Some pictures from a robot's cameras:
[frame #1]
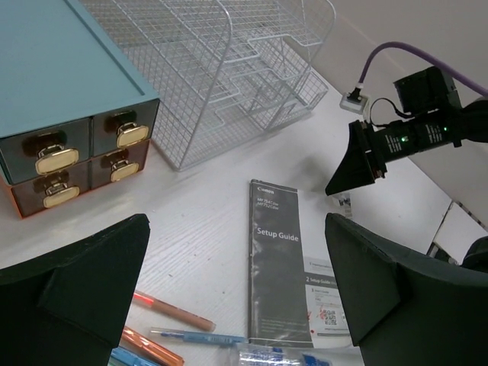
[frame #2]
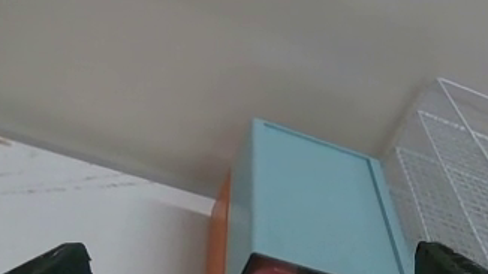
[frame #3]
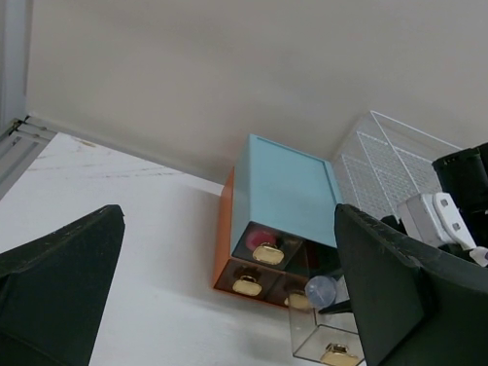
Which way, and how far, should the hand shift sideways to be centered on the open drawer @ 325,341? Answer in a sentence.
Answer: The left-right offset of the open drawer @ 325,341 with respect to the end effector is 3.8 inches to the right.
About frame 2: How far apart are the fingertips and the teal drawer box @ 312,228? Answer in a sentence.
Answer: Distance from the claw tips to the teal drawer box @ 312,228 is estimated at 15.2 inches.
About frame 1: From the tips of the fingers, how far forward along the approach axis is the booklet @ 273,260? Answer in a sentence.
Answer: The fingertips would draw even with the booklet @ 273,260 after a forward move of 4.4 inches.
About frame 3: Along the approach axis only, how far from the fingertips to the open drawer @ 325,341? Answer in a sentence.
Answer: The approach depth from the fingertips to the open drawer @ 325,341 is about 1.3 inches.
